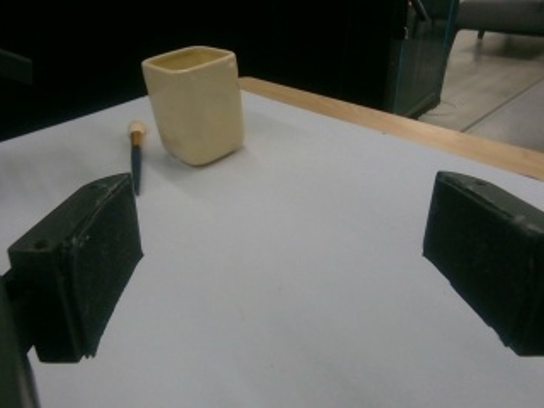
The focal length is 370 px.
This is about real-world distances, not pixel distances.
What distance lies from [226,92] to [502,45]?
3688 millimetres

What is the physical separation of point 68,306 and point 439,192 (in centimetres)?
8.4

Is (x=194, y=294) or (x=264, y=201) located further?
(x=264, y=201)

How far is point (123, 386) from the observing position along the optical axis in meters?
0.21

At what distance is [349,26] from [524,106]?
141.6 cm

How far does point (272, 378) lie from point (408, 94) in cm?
182.9

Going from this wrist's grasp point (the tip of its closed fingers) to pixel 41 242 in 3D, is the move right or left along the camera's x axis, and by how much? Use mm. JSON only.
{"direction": "left", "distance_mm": 48}

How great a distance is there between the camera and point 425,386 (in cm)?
20.3

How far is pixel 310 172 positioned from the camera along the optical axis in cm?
39.8

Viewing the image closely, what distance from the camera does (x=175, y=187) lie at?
39.2cm

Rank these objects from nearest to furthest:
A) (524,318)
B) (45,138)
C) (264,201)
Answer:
(524,318)
(264,201)
(45,138)

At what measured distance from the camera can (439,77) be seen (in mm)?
2051

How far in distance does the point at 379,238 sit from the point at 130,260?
0.793 feet

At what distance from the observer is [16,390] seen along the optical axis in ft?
0.14

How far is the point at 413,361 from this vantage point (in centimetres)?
21.6

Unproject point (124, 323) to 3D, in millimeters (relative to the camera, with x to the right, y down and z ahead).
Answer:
(-102, 83, 251)

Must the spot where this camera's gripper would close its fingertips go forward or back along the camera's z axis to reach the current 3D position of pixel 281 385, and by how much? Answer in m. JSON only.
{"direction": "forward", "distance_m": 0.097}

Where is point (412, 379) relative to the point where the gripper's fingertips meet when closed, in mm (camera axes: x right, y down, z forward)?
(73, 91, 94)

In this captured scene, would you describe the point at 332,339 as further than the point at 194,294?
No

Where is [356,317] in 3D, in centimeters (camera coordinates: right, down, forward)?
(5.5, 7.4, 24.4)

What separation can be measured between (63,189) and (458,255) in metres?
0.42

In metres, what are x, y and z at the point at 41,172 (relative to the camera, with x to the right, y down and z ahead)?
(-0.284, -0.039, 0.441)

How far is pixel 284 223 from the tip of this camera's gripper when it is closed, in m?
0.22

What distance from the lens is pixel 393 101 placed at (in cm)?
168.0

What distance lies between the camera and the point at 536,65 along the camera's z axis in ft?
8.88

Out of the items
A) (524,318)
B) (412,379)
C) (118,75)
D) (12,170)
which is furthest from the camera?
(118,75)

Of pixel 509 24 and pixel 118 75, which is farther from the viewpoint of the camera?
pixel 509 24
